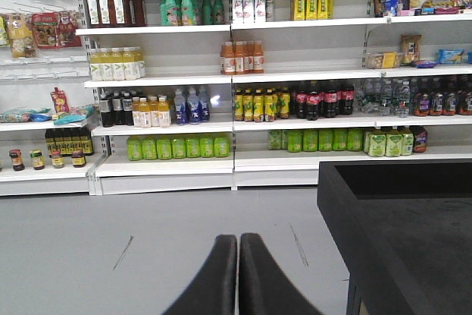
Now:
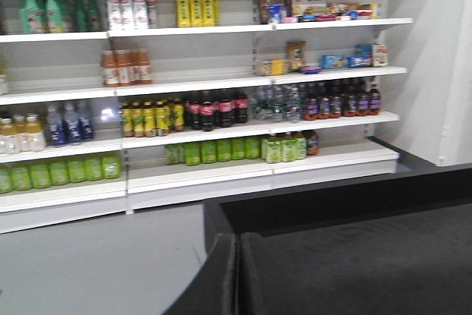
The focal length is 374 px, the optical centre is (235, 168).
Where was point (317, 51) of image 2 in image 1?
[433, 46]
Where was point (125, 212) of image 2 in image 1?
[230, 188]
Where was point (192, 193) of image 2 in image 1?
[291, 178]
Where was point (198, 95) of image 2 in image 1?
[305, 85]
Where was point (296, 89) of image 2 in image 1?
[407, 84]
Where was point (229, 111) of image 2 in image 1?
[334, 102]
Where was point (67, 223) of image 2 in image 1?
[183, 191]
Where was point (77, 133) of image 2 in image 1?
[197, 115]
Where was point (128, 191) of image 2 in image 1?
[235, 169]
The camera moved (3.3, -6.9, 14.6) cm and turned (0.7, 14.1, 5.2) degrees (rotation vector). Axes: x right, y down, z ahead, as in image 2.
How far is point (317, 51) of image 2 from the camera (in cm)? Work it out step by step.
Match in image 1: (433, 46)
Lens distortion: small
With the camera's turn undone = (433, 46) rotated by (-0.7, -14.1, -5.2) degrees = (316, 49)
Shift in y = 49 − 51 = -2 px, too small to triangulate
Estimated depth ≈ 232.2 cm
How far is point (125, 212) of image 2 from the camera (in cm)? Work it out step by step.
Match in image 1: (230, 188)
Lens distortion: small
With the camera's turn undone = (230, 188) rotated by (-0.7, -14.1, -5.2) degrees = (138, 198)
Shift in y = 198 − 212 = -14 px
Pixels from centre = 198 − 168 = 30 px
Depth = (focal length × move down − pixels from centre × move ahead) / shift = (374 × (-6.9) − 30 × 14.6) / (-14) = (-2580.6 − 438) / (-14) = -3018.6 / (-14) = 215.6 cm
